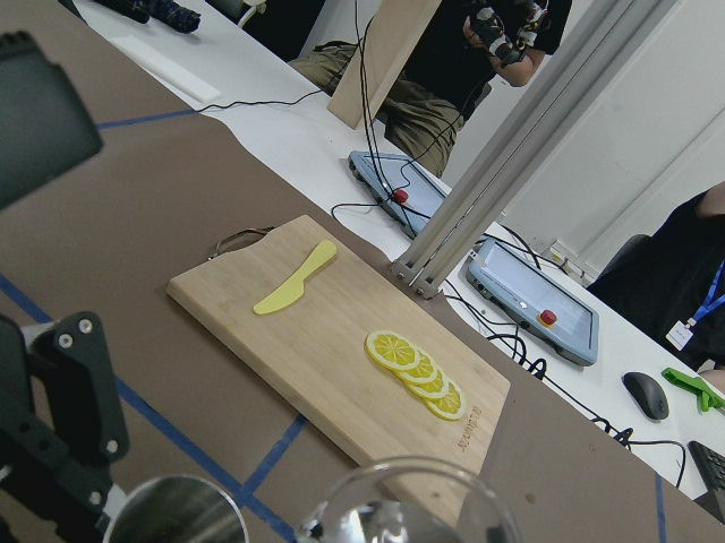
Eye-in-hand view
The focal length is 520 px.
**Question:** How much distance lies between point [139, 145] and point [625, 361], point to point (millimeters)?
**Answer:** Looks like 1030 mm.

**Question:** If you stretched a string from point [193, 53] straight to point [459, 377], how long would it be (millimeters)?
**Answer:** Approximately 958 mm.

**Question:** How far away does point [229, 113] sit from the point where this was shot (millimeters)?
**Answer:** The camera is 1035 mm from point [229, 113].

**Question:** How far off is point [342, 59] from whoever took this picture (millimeters)?
**Answer:** It's about 1511 mm away.

